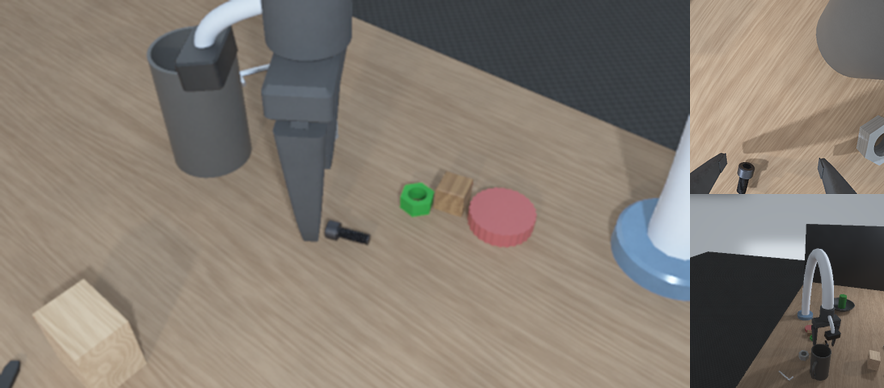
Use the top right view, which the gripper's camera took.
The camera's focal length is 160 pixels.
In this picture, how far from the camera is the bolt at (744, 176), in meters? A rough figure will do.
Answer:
Around 0.12 meters
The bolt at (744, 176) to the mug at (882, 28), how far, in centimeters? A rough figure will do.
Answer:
Around 14 centimeters
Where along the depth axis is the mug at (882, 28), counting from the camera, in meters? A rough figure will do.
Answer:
Around 0.04 meters
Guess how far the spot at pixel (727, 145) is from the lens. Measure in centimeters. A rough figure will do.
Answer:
Around 14 centimeters
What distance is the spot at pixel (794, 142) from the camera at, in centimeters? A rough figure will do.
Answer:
Around 14 centimeters
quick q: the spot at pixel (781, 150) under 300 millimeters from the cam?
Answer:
Yes
